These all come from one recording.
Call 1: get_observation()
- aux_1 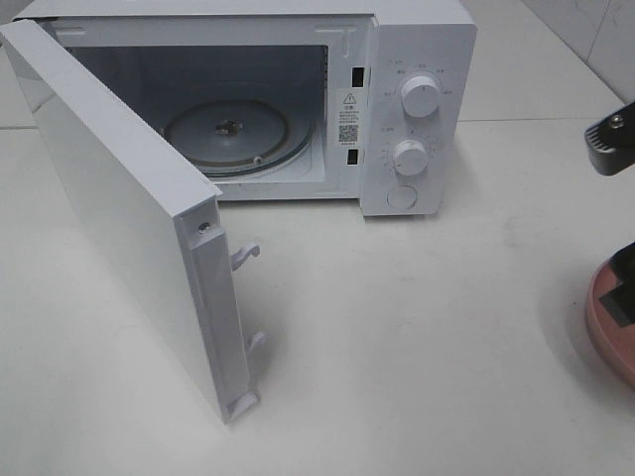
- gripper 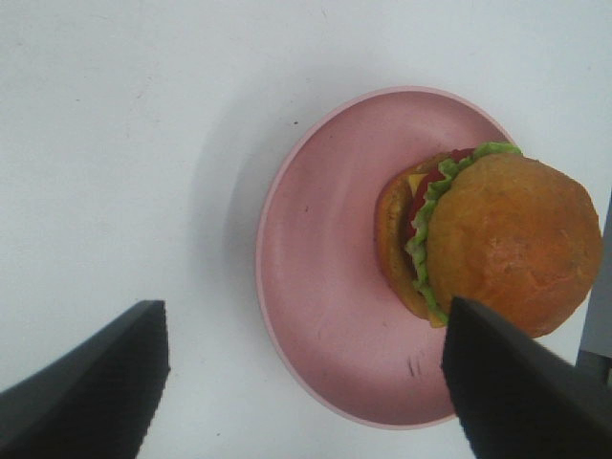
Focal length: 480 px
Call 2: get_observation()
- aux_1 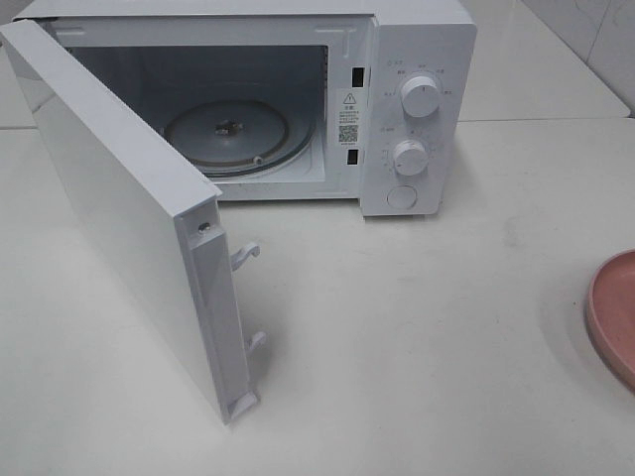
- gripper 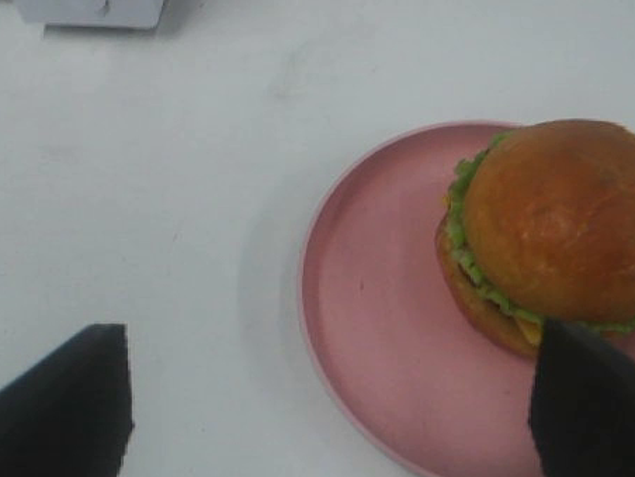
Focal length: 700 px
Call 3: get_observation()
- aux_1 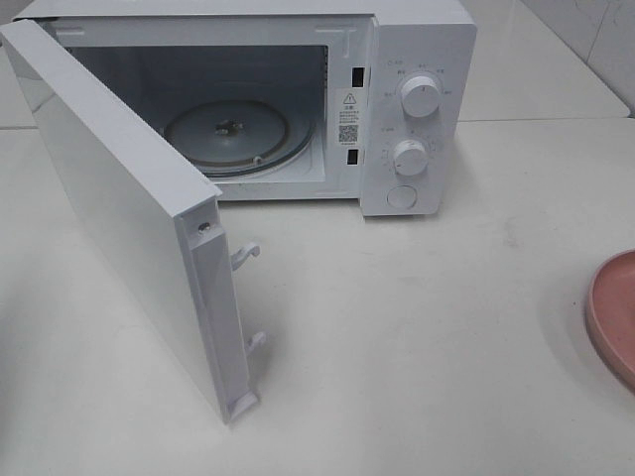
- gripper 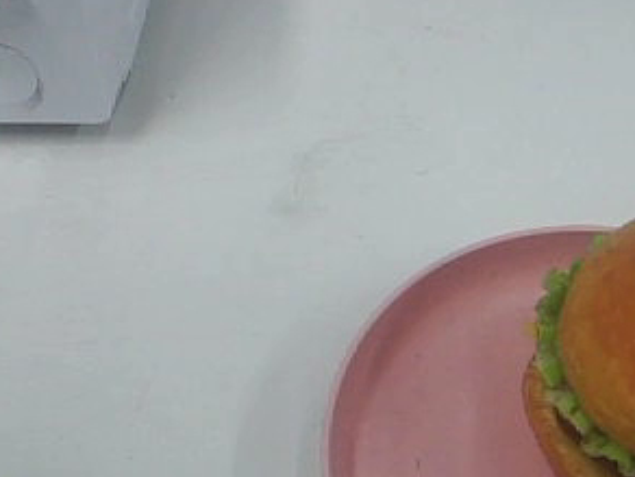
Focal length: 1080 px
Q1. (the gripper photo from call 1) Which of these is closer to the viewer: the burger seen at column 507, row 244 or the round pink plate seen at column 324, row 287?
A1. burger

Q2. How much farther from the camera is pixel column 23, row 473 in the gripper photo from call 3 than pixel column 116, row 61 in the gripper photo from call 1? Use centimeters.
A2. 16.1

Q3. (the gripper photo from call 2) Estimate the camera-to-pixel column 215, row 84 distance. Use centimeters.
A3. 47.5

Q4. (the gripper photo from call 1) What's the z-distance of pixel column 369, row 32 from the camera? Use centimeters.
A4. 31.4

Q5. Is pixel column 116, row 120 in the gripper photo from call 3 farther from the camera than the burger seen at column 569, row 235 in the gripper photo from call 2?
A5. Yes.

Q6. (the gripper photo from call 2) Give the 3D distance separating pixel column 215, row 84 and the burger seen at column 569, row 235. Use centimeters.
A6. 26.9

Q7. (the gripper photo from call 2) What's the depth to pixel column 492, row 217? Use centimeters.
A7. 32.4

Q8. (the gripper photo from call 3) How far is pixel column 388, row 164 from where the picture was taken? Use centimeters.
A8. 53.1

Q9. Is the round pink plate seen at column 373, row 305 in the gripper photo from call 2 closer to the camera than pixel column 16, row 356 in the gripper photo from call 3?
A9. Yes.

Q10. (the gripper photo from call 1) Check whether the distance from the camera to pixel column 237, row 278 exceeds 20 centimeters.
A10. Yes.

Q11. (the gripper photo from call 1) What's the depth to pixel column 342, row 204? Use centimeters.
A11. 30.0

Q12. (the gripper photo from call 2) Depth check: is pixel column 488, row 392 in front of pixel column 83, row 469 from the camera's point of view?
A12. No.

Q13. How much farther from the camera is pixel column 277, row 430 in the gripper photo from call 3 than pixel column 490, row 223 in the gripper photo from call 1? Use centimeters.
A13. 18.8

